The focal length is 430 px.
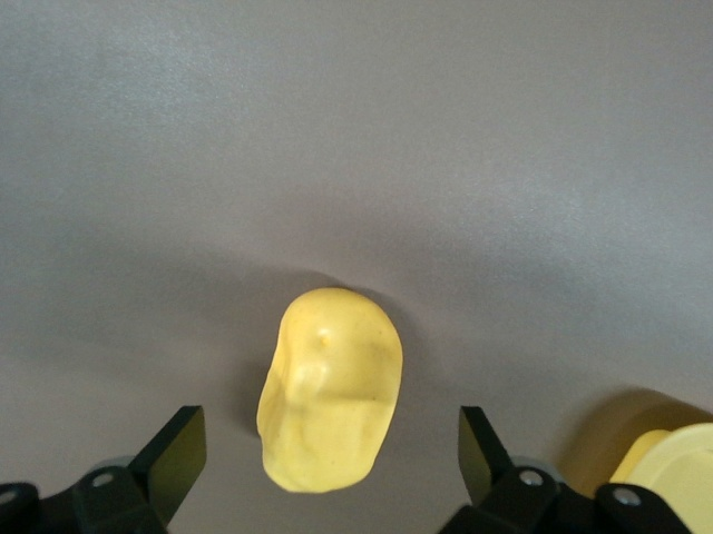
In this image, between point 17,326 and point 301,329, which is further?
point 17,326

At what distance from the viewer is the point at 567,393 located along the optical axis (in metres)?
0.229

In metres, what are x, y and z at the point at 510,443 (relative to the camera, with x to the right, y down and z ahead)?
(0.083, 0.094, 0.236)

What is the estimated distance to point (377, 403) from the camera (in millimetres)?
186

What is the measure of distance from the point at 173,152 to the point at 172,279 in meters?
0.059

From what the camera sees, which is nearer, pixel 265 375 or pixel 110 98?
pixel 110 98

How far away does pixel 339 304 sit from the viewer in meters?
0.194

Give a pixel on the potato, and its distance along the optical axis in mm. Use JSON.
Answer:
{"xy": [332, 403], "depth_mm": 180}

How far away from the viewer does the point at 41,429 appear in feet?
0.734

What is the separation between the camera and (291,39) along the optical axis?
183 mm

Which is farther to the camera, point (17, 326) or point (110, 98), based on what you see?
point (17, 326)

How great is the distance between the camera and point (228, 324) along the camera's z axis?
21.4 centimetres

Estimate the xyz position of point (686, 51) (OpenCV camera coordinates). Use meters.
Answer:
(0.145, -0.098, 0.190)

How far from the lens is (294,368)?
0.182 meters

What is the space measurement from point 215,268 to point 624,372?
0.714ft

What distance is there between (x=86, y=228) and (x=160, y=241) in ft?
0.113

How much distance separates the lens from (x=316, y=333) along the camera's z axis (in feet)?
0.605

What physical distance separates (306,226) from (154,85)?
8.9 cm
